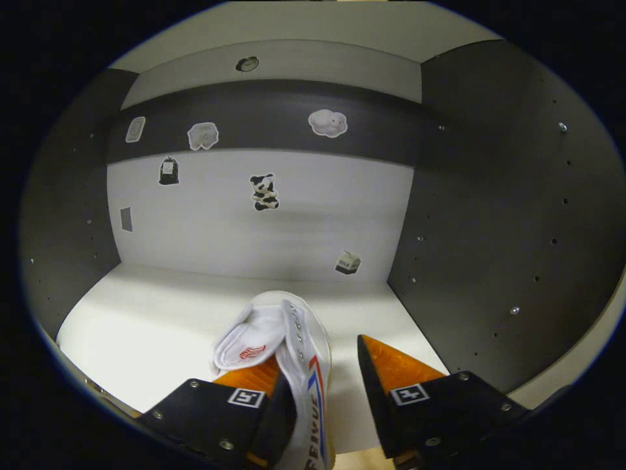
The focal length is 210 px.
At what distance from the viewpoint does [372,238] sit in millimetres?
298

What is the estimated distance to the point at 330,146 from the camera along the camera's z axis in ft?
0.792

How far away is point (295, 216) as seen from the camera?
27.7 cm

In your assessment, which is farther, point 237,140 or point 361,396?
point 237,140

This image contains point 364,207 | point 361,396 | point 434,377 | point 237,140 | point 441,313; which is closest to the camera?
point 434,377

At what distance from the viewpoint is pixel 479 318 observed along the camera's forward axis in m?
0.124

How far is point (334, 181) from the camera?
0.261m

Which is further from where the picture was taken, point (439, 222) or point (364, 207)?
point (364, 207)

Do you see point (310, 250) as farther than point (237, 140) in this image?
Yes

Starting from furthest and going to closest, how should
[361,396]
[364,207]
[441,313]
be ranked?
1. [364,207]
2. [441,313]
3. [361,396]

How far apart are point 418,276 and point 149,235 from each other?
16.15 inches

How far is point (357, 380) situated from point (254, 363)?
115 mm

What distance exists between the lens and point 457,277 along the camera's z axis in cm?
16.8

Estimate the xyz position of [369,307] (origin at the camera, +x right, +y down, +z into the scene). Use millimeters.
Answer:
(78, 115, 268)

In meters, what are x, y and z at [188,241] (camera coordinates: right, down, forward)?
(-0.190, 0.009, 0.277)

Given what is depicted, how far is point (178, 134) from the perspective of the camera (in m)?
0.211

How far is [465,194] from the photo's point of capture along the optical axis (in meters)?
0.162

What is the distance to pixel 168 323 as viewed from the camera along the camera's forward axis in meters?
0.190

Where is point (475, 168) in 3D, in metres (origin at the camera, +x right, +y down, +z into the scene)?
(0.152, -0.074, 0.143)

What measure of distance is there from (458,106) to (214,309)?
0.405m

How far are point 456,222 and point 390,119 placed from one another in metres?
0.175

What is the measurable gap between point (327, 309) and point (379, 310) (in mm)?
73

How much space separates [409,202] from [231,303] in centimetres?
29.5
